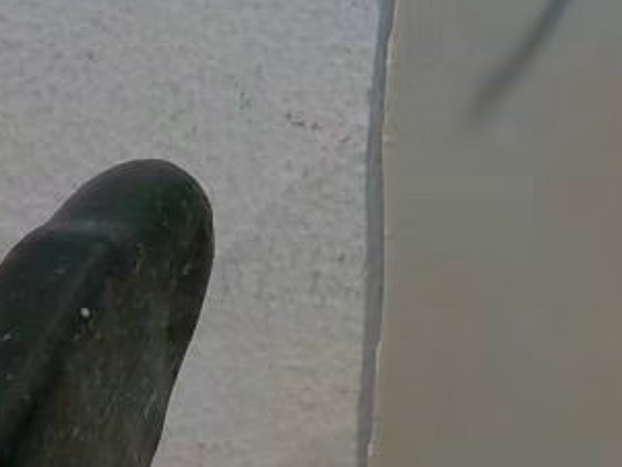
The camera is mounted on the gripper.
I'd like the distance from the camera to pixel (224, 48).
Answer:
18.2 cm
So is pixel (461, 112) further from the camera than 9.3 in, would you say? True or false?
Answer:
false
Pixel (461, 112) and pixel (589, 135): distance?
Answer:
2.9 cm
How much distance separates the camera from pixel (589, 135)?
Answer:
18.1 cm
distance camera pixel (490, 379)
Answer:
20.2 cm
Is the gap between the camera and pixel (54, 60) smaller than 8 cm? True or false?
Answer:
false
